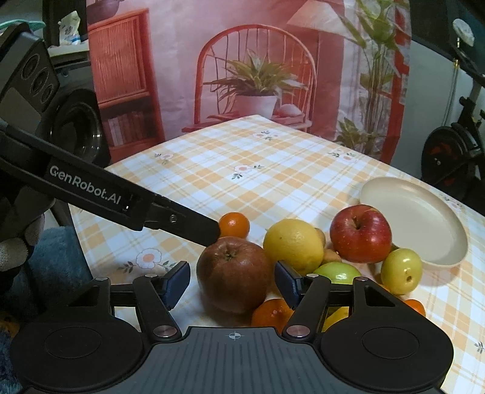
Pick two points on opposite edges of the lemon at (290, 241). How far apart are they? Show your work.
Actual span ≈ 5.5 cm
Edges: (267, 231), (323, 257)
Span in pixels = √((323 - 267)² + (257 - 231)²) = 62 px
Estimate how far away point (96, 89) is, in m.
0.552
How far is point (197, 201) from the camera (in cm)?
31.8
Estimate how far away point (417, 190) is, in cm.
29.3
